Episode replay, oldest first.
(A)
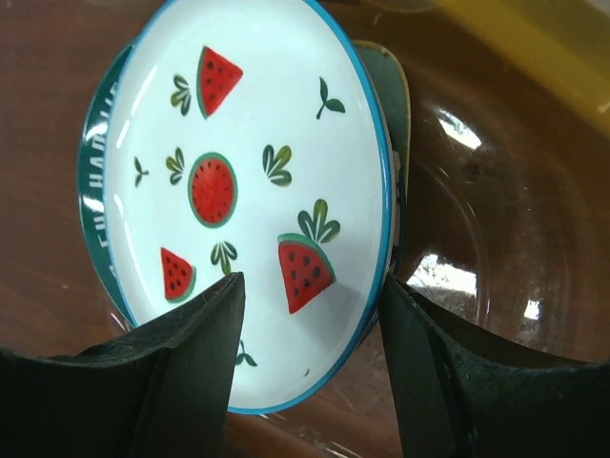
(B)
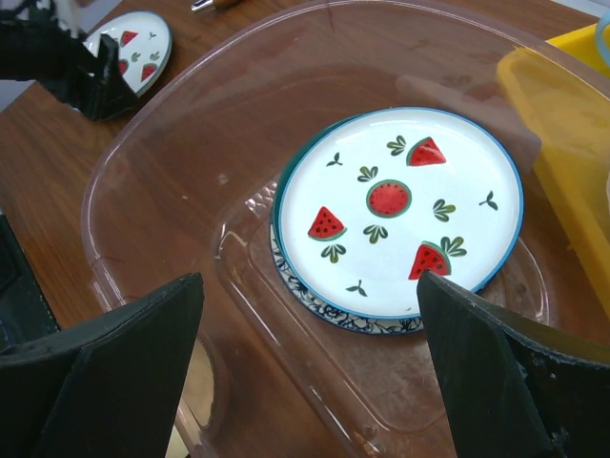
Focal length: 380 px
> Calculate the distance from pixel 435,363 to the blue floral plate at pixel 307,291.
about 0.213 m
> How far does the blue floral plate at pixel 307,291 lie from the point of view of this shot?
about 0.336 m
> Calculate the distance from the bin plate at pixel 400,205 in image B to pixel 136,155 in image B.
about 0.237 m
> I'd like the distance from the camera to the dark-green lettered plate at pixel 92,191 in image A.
about 0.244 m
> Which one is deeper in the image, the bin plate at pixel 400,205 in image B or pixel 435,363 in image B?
the bin plate at pixel 400,205 in image B
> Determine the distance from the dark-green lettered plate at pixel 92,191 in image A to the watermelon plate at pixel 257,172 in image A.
about 0.129 m
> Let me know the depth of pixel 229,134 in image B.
about 0.388 m
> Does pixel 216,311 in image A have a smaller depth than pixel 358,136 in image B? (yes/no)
yes
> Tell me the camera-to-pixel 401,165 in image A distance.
about 0.171 m
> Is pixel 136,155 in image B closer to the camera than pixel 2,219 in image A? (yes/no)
yes
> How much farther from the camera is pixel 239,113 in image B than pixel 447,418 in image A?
0.305 m
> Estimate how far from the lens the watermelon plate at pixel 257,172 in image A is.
about 0.188 m
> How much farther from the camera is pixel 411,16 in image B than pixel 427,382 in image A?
0.203 m
